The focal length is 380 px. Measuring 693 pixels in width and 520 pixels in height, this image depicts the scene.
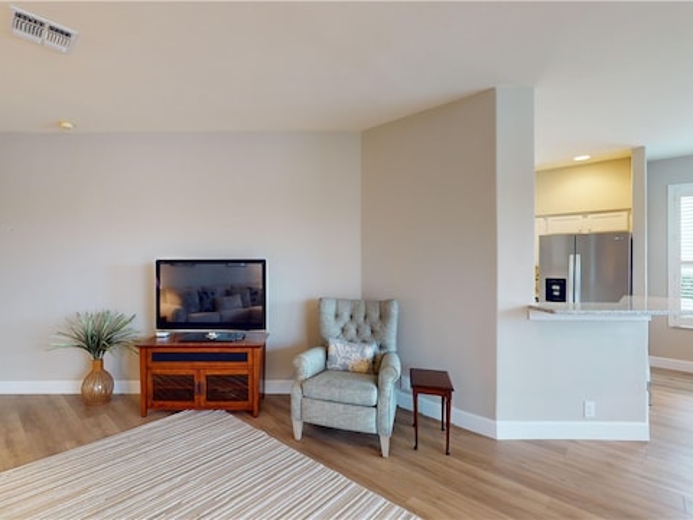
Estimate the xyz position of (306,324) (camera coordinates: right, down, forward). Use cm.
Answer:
(-44, 67, 394)

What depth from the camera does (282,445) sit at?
276 centimetres

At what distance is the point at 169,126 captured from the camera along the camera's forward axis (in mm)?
3583

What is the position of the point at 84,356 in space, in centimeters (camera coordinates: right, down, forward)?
(-275, 101, 365)

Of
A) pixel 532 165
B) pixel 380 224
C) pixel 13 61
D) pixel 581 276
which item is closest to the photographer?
pixel 13 61

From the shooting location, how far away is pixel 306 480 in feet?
7.66

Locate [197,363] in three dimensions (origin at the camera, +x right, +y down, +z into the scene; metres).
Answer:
(-1.35, 0.92, 3.23)

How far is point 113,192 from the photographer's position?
3706mm

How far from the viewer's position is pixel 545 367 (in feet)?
10.3

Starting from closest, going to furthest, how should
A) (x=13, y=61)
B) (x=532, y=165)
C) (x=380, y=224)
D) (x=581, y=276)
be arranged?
1. (x=13, y=61)
2. (x=532, y=165)
3. (x=380, y=224)
4. (x=581, y=276)

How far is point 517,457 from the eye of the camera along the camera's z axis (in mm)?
2813

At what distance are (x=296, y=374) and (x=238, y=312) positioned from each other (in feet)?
3.27

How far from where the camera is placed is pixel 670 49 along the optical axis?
2.65 metres

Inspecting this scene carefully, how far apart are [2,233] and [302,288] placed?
3189mm

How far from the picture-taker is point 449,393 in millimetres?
2777

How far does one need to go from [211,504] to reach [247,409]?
125cm

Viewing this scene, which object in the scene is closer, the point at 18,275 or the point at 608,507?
the point at 608,507

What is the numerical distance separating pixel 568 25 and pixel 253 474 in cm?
325

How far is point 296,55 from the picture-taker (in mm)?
2415

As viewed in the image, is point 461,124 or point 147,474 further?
point 461,124

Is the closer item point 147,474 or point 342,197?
point 147,474

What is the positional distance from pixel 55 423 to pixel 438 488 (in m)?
3.04

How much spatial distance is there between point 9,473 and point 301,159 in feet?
11.2
